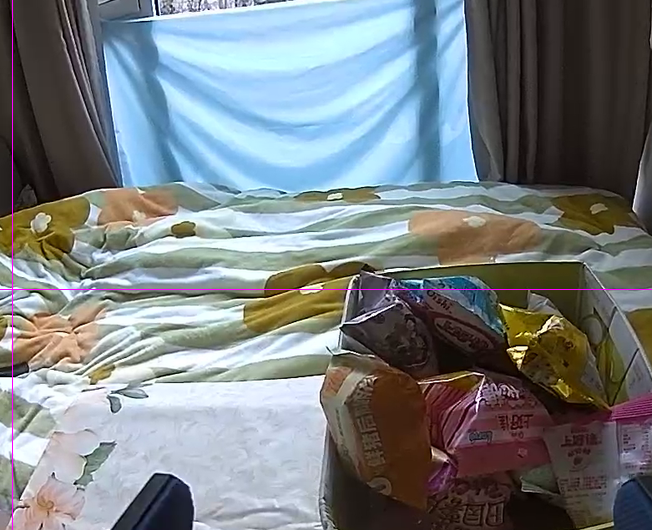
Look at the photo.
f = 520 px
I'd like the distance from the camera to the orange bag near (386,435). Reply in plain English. 0.31 m or so.
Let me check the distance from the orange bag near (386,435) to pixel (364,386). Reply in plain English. Close to 0.03 m.
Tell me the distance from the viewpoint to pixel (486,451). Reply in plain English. Close to 0.32 m.
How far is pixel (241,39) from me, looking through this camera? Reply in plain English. Depth: 1.54 m.
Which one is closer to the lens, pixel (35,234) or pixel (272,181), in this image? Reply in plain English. Closer: pixel (35,234)
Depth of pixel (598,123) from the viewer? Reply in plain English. Roughly 1.37 m from the viewpoint.
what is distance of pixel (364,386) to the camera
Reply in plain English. Close to 0.32 m.
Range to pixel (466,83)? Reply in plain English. 1.53 m, roughly.
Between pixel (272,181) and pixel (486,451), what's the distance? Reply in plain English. Best guess: 1.51 m.
